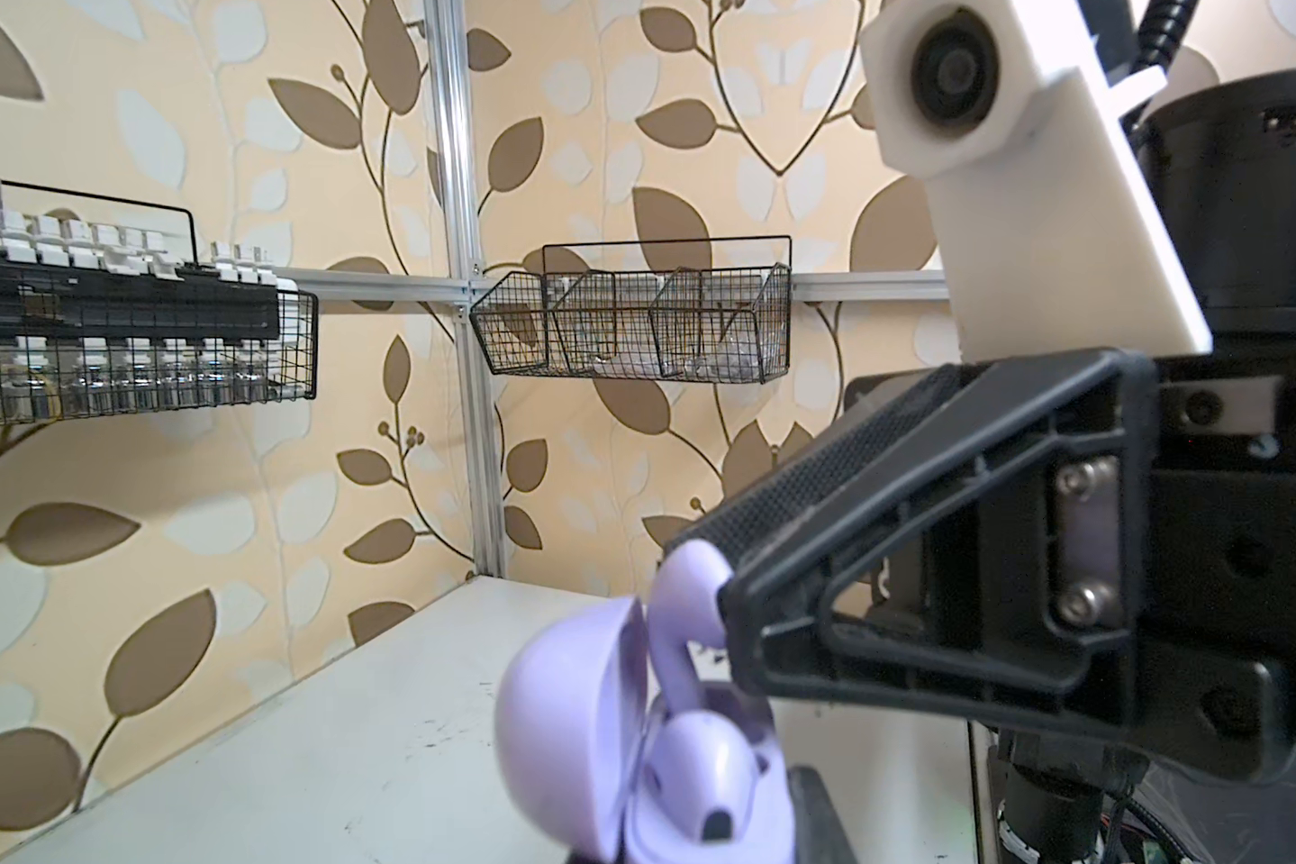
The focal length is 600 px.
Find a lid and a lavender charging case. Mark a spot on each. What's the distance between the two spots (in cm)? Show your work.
Lid: pixel (572, 695), depth ≈ 7.1 cm
Lavender charging case: pixel (656, 785), depth ≈ 7.2 cm
Gap in the image plane ≈ 1.4 cm
Depth gap = 7.2 − 7.1 = 0.1 cm
Distance = √(gap in the image plane² + depth gap²) = √(1.4² + 0.1²) = 1.4 cm
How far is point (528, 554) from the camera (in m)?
1.00
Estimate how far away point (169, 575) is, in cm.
58.2
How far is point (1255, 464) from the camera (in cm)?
10.5
